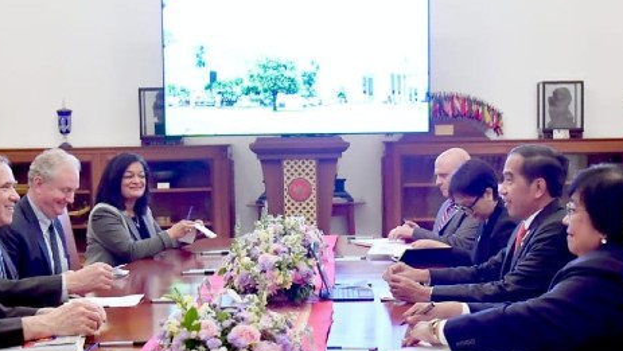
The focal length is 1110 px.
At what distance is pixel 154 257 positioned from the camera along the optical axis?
17.5 ft

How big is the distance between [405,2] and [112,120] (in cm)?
252

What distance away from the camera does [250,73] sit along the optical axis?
8468 millimetres

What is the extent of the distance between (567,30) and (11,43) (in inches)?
175

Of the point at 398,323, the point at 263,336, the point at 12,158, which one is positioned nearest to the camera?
the point at 263,336

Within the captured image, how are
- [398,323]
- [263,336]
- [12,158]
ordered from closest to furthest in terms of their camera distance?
[263,336] → [398,323] → [12,158]

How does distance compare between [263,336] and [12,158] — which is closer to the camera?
[263,336]

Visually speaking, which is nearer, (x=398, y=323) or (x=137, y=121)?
(x=398, y=323)

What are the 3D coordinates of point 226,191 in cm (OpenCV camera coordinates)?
(-68, 13, 882)

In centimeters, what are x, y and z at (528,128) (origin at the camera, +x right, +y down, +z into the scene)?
(175, -38, 909)

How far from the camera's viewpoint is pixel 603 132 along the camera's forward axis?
8.99 meters

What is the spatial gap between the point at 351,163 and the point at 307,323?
19.3 feet

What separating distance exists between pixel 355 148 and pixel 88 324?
245 inches

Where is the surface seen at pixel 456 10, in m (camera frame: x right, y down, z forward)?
(1.17, -1.33, 9.07)

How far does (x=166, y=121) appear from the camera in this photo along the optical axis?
8516 mm

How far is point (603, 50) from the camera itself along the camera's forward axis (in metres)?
8.97

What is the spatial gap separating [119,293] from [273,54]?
462 cm

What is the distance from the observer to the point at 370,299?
386 cm

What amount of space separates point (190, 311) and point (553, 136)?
22.5 ft

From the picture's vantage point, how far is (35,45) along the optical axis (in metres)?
8.86

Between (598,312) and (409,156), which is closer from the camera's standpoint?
(598,312)

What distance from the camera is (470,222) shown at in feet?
18.6

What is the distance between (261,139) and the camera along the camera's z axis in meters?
8.31
